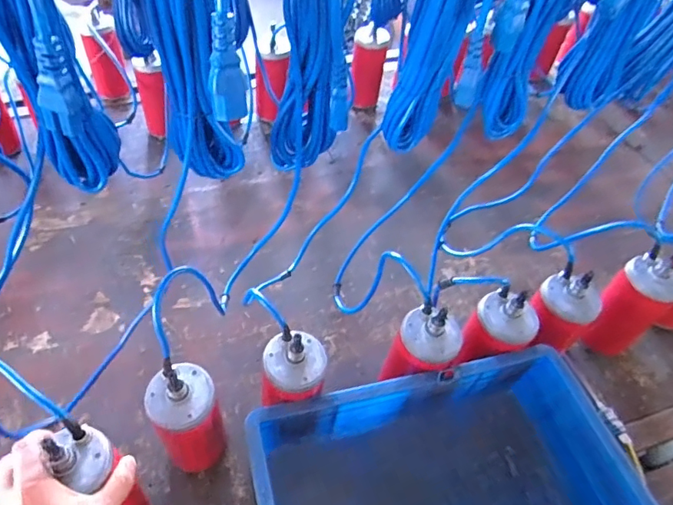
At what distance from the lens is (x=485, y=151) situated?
43.46 inches

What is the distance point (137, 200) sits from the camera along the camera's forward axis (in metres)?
0.88

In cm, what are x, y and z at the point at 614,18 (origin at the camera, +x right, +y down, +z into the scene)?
(31.8, -26.9, 57.3)

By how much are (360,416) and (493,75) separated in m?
0.44

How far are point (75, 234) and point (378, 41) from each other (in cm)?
72.6

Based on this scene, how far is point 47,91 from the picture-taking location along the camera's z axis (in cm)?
29.4

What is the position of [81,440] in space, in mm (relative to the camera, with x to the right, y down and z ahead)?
(-241, 177, 437)

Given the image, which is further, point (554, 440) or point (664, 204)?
point (664, 204)

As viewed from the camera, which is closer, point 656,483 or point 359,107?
point 656,483

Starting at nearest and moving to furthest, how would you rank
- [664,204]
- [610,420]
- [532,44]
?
[532,44] < [610,420] < [664,204]

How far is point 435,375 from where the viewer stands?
57.9 cm

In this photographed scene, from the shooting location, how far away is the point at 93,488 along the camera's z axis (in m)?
0.41

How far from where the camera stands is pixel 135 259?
0.81m

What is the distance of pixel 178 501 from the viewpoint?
0.59 m

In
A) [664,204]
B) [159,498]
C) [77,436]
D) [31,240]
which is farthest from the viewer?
[664,204]

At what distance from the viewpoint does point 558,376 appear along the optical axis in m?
0.61

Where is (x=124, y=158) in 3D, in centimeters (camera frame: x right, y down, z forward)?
(-43.0, -19.0, 94.2)

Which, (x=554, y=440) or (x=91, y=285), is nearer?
(x=554, y=440)

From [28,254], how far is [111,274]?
142mm

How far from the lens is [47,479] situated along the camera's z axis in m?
0.39

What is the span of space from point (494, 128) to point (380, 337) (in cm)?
35.6

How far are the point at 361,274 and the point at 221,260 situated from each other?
0.837ft

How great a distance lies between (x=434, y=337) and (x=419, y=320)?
0.03 metres
